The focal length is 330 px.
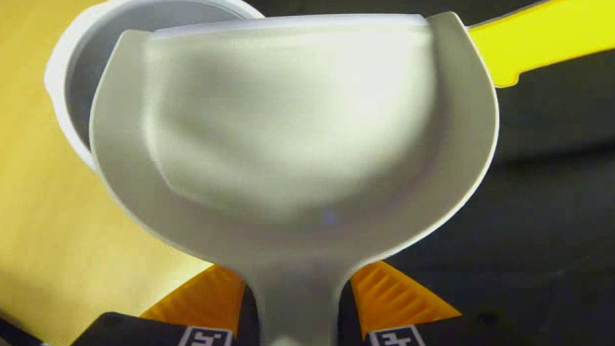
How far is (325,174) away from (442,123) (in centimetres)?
6.9

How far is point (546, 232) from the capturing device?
518 mm

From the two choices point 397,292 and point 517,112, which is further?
point 517,112

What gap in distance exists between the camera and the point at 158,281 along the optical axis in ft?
1.295

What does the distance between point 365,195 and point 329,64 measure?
8.0 cm

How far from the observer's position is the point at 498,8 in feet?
0.754

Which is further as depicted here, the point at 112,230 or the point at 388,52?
the point at 112,230

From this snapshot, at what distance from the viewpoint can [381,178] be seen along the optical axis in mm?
160

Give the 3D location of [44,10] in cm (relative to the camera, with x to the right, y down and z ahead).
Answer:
(-48.5, -30.1, 35.0)

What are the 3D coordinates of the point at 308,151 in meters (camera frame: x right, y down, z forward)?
(0.001, -0.012, 0.164)

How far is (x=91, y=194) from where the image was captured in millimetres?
374

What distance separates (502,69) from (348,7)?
0.704 feet

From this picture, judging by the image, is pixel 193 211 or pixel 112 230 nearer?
pixel 193 211

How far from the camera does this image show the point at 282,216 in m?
0.158

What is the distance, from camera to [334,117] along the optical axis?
163 mm

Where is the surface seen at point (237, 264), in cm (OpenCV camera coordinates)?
(-2.7, 4.3, 12.1)

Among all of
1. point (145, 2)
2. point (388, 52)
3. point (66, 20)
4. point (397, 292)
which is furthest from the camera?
point (66, 20)

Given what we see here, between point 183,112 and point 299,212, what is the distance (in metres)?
0.086

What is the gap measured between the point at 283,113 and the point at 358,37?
2.47 inches

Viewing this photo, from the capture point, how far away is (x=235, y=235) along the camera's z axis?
5.68 inches

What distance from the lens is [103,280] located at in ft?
1.179

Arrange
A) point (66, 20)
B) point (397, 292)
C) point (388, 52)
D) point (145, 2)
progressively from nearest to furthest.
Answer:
1. point (397, 292)
2. point (388, 52)
3. point (145, 2)
4. point (66, 20)

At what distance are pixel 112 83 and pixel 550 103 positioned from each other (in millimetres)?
505
